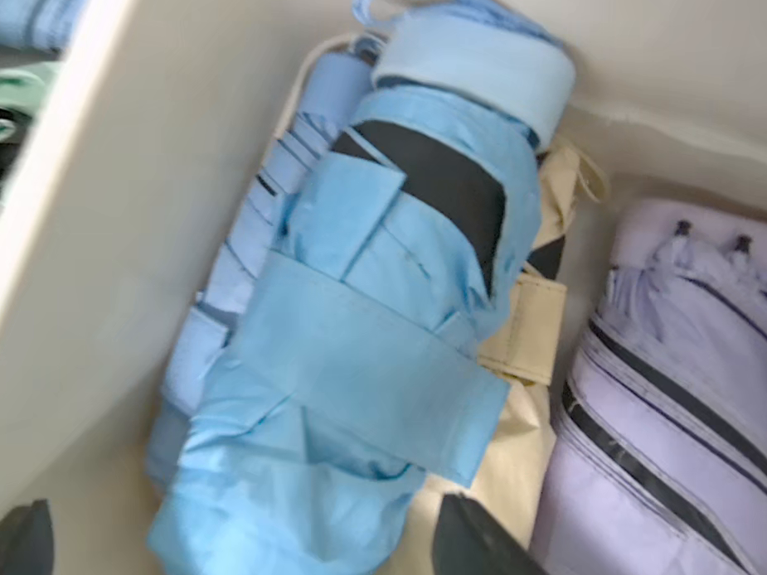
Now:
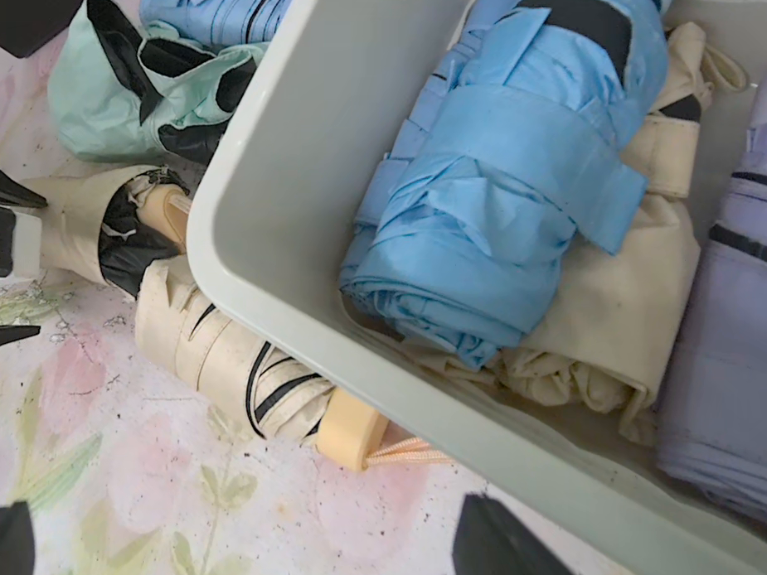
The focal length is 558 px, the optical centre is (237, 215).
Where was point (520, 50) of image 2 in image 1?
[365, 228]
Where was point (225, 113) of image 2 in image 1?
out of view
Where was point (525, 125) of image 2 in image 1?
[368, 356]
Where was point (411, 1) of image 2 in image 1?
[223, 100]
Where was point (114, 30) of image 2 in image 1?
out of view
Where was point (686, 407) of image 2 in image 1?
out of view
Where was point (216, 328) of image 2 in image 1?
out of view
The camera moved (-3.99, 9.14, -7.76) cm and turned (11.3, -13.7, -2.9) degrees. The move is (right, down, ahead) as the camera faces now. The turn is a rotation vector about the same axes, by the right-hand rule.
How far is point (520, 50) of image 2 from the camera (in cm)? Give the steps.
Same point in image 1: (365, 228)
Lens distortion: small, but non-square pixels can throw off triangulation
Depth ≈ 21.0 cm
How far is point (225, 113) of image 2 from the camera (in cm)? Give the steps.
Same point in image 1: out of view, so can't triangulate
Depth ≈ 33.5 cm
